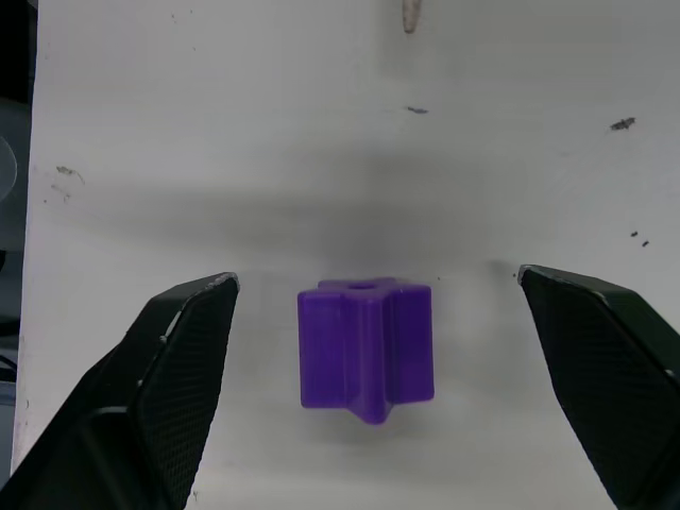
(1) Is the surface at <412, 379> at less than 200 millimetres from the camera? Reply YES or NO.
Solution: YES
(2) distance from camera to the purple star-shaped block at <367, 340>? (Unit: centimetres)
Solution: 9 centimetres
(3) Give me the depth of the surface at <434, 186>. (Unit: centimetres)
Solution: 12 centimetres
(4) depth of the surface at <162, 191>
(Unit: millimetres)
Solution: 111 millimetres
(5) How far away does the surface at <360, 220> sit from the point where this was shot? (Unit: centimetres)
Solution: 12 centimetres
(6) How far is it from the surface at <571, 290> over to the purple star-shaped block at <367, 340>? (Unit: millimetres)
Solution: 43 millimetres
